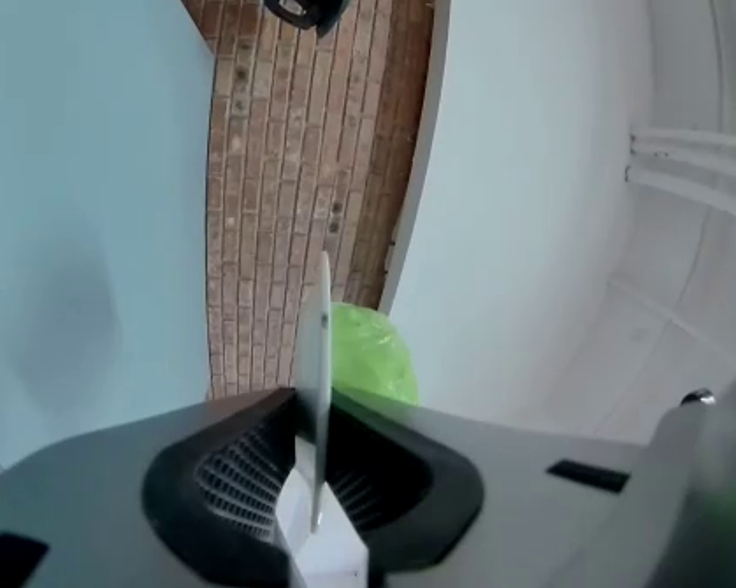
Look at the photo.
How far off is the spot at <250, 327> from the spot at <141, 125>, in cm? Straight-line distance, the spot at <141, 125> to the spot at <250, 327>: 81.8 cm.
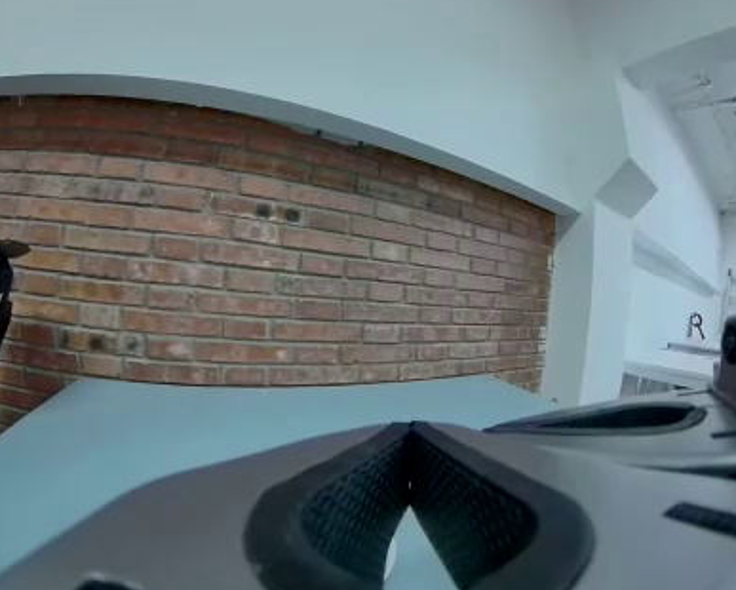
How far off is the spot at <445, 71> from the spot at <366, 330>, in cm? Straight-line distance, the spot at <366, 330> to the spot at <445, 71>: 78.5 cm.
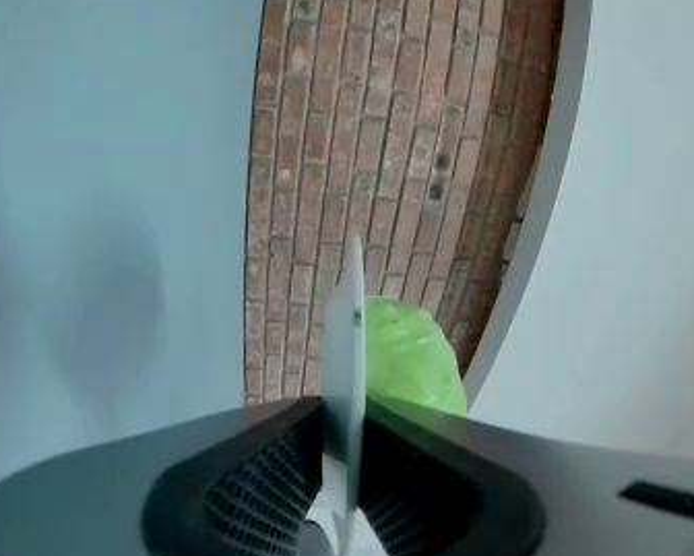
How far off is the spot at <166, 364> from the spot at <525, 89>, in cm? Straight-line distance, the spot at <525, 89> to the spot at <166, 364>: 87.3 cm.
